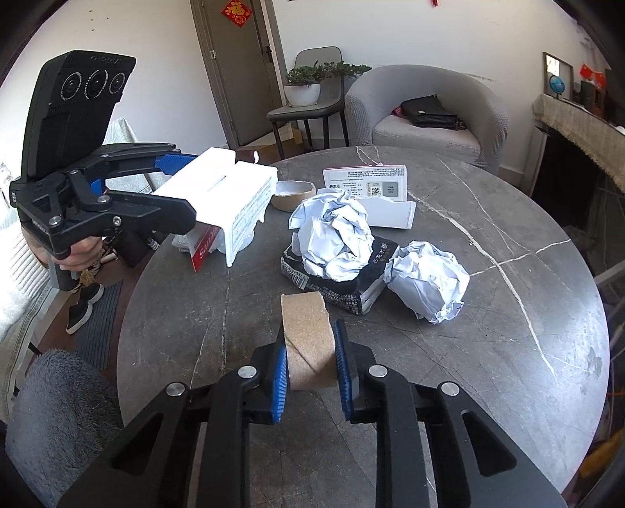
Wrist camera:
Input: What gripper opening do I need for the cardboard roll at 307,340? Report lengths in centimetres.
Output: I'd say 2.1cm.
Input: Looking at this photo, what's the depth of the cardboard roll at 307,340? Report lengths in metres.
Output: 0.102m or so.
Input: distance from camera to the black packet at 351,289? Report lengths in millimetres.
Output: 139mm or so.
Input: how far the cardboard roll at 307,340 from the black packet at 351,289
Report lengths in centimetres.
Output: roughly 4.8cm
